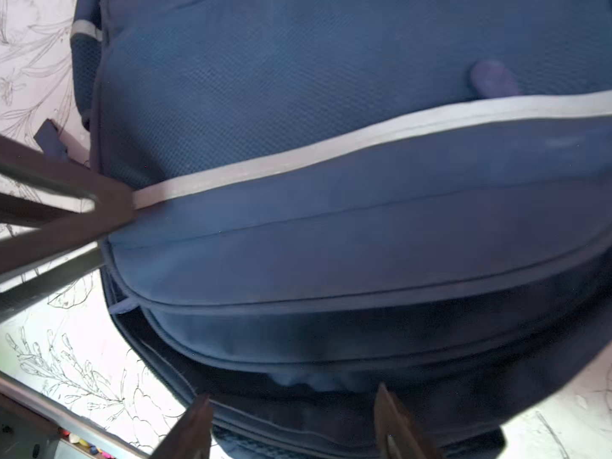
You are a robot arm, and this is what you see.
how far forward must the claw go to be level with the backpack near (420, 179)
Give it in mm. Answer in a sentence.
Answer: The approach-axis offset between the TCP and the backpack near (420, 179) is 52 mm.
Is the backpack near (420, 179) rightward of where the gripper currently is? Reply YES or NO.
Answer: YES.
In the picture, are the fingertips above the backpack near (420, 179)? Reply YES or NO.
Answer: NO.
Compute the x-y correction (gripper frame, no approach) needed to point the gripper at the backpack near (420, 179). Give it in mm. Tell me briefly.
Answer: Move the gripper 50 mm right and 60 mm up.
